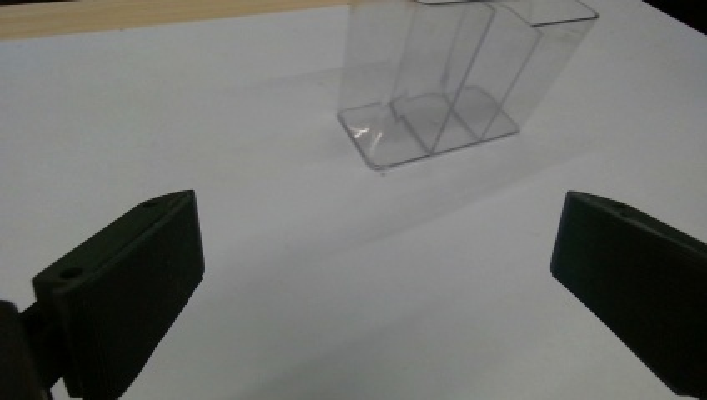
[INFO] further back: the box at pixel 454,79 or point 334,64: Point 334,64.
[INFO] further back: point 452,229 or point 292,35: Point 292,35.
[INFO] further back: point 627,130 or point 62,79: Point 627,130.
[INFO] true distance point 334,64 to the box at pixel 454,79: 13.1 cm.
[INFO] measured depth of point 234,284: 17.1 cm.
